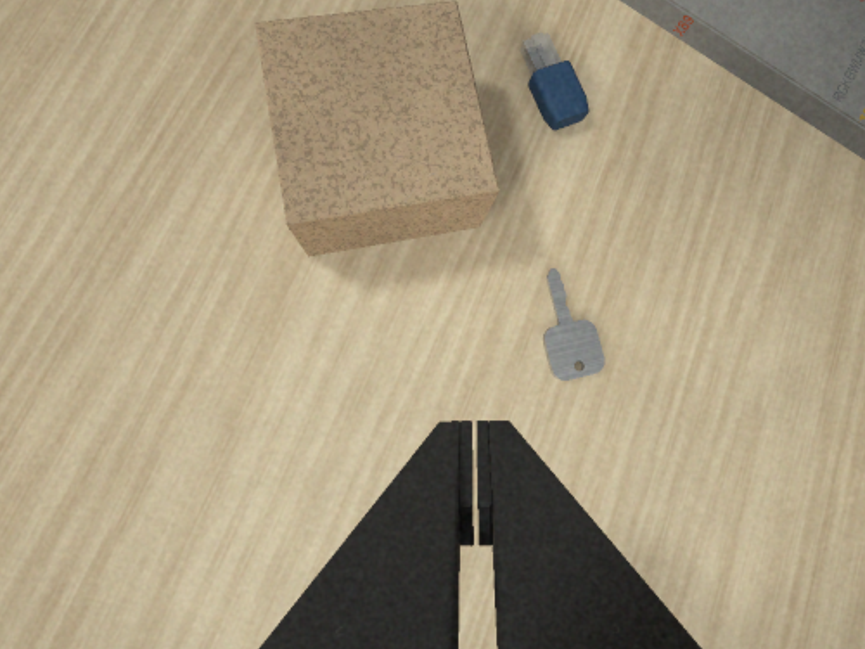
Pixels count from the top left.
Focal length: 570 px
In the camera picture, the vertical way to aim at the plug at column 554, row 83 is up.
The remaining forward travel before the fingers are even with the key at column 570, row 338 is 11 cm.
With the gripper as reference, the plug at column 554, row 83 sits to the right.
